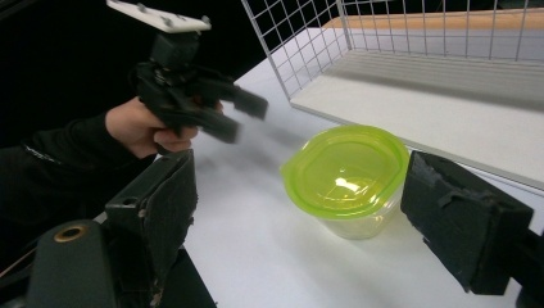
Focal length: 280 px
Out of the spot at pixel (253, 188) and the tub at pixel (347, 179), the one further from the camera is the spot at pixel (253, 188).
The distance from the camera to the spot at pixel (421, 145) is 28.4 centimeters.
The camera sees the spot at pixel (507, 183) at a depth of 23.3 centimeters.
Measured point to point, the spot at pixel (248, 99) and the spot at pixel (199, 181) are 16.7 centimeters apart.
Comparing the spot at pixel (199, 181) with the spot at pixel (248, 99), the nearer to the camera is the spot at pixel (248, 99).
